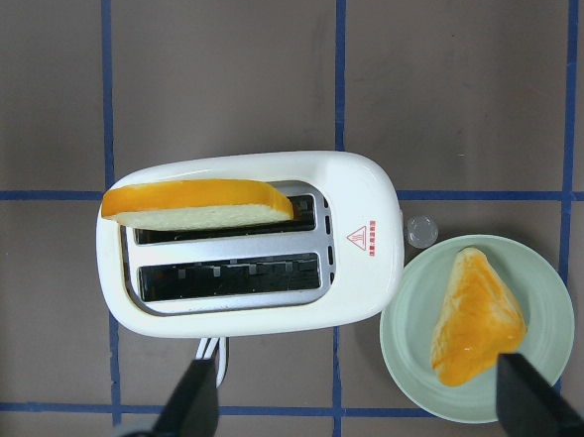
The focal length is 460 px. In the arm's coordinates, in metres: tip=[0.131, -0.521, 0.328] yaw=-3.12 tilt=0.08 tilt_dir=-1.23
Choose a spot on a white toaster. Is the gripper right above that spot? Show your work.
White toaster: pixel (359, 296)
Going straight down, the gripper lands at: (343, 277)
Offset right in the image ~ 0.011 m
Offset up in the image ~ -0.014 m
Image right, in the arm's axes = (cos(yaw), sin(yaw)) = (cos(-3.12), sin(-3.12)) = (-1.000, -0.022)
Image up, in the arm's axes = (-sin(yaw), cos(yaw)) = (0.022, -1.000)
Move = offset right * image right + offset up * image up = 0.011 * (-1.000, -0.022) + (-0.014) * (0.022, -1.000) = (-0.011, 0.014) m
Goal = tip + move = (0.131, -0.521) + (-0.011, 0.014) = (0.120, -0.507) m
Distance to move = sqrt((-0.011)**2 + 0.014**2) = 0.018 m
Lined up (within 0.02 m)? 0.018 < 0.02, so yes
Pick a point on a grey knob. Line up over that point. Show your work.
Grey knob: pixel (422, 229)
Going straight down, the gripper lands at: (343, 277)
Offset right in the image ~ 0.060 m
Offset up in the image ~ 0.032 m
Image right, in the arm's axes = (cos(yaw), sin(yaw)) = (cos(-3.12), sin(-3.12)) = (-1.000, -0.022)
Image up, in the arm's axes = (-sin(yaw), cos(yaw)) = (0.022, -1.000)
Move = offset right * image right + offset up * image up = 0.060 * (-1.000, -0.022) + 0.032 * (0.022, -1.000) = (-0.059, -0.033) m
Goal = tip + move = (0.131, -0.521) + (-0.059, -0.033) = (0.072, -0.554) m
Distance to move = sqrt((-0.059)**2 + (-0.033)**2) = 0.068 m
Lined up to begin with (within 0.02 m)? 0.068 >= 0.02, so no
